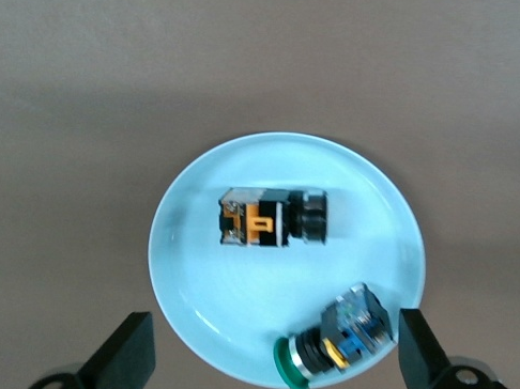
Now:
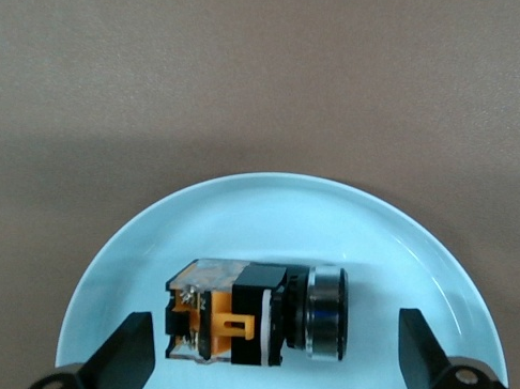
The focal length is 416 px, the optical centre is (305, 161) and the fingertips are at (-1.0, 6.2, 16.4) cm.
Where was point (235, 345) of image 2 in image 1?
[261, 235]
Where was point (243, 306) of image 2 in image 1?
[265, 212]
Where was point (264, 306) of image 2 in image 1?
[278, 212]
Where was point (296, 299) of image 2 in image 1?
[296, 209]
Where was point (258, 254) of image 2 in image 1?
[271, 183]
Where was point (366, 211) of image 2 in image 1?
[341, 156]
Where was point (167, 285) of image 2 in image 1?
[219, 202]
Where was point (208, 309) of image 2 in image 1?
[244, 215]
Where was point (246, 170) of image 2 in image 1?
[261, 130]
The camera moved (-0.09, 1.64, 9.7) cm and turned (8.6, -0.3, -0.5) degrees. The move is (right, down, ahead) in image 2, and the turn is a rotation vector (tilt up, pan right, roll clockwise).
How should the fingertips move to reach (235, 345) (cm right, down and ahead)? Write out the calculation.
Same point in image 1: (261, 235)
Lens distortion: small
Corrected for the turn = (261, 235) rotated by (-8.6, 0.3, 0.5) degrees = (261, 301)
Shift in y = 301 − 345 = -44 px
Pixels from centre = 301 − 161 = 140 px
Depth = (focal length × move down − pixels from centre × move ahead) ÷ shift = (416 × 1.64 − 140 × 9.7) ÷ (-44) = (682.24 − 1358) ÷ (-44) = -675.76 ÷ (-44) = 15.4 cm
Right of the camera = (x − centre x) × depth ÷ focal length = (235 − 305) × 15.4 ÷ 416 = -2.6 cm
Down from the camera = (y − centre y) × depth ÷ focal length = (345 − 161) × 15.4 ÷ 416 = 6.8 cm
Offset = (right, down, depth) − fingertips = (-2.6, 6.8, 15.4) − (-1.0, 6.2, 16.4) = (-1.6, 0.6, -1.0) cm
Between the fingers? yes
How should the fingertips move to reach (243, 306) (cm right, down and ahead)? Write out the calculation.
Same point in image 1: (265, 212)
Lens distortion: small
Corrected for the turn = (265, 212) rotated by (-8.6, 0.3, 0.5) degrees = (265, 277)
Shift in y = 277 − 306 = -29 px
Pixels from centre = 277 − 161 = 116 px
Depth = (focal length × move down − pixels from centre × move ahead) ÷ shift = (416 × 1.64 − 116 × 9.7) ÷ (-29) = (682.24 − 1125.2) ÷ (-29) = -442.96 ÷ (-29) = 15.3 cm
Right of the camera = (x − centre x) × depth ÷ focal length = (243 − 305) × 15.3 ÷ 416 = -2.3 cm
Down from the camera = (y − centre y) × depth ÷ focal length = (306 − 161) × 15.3 ÷ 416 = 5.3 cm
Offset = (right, down, depth) − fingertips = (-2.3, 5.3, 15.3) − (-1.0, 6.2, 16.4) = (-1.3, -0.9, -1.1) cm
Between the fingers? yes
